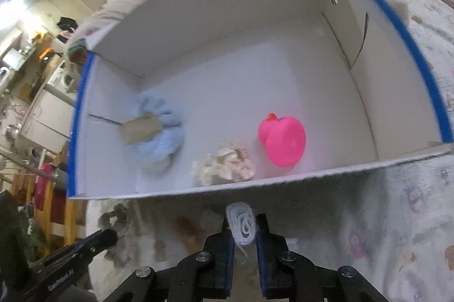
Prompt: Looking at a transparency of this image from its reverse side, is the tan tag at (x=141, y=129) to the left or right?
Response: right

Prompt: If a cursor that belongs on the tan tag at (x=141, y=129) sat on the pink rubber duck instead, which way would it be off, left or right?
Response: right

